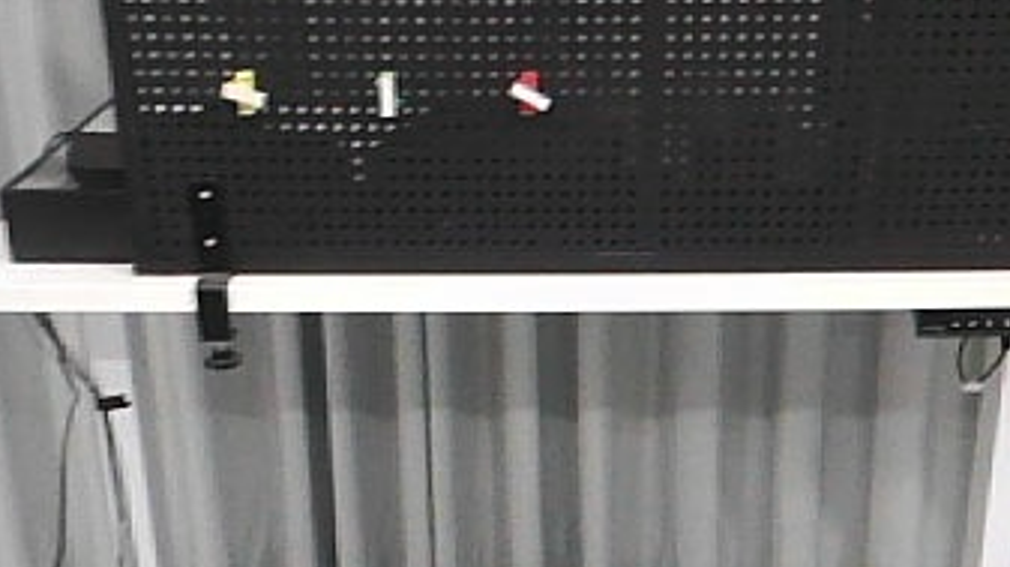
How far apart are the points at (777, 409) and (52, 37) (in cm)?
115.2
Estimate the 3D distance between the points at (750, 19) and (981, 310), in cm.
34.5
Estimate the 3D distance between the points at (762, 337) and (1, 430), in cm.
116.9
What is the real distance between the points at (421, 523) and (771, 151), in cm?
109.5
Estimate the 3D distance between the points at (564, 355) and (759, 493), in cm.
37.4
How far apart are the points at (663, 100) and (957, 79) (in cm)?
26.7
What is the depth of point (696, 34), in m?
1.30
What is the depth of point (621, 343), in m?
2.16
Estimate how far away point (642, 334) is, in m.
2.21
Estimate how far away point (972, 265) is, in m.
1.40
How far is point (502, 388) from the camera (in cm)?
222.7
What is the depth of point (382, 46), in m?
1.31
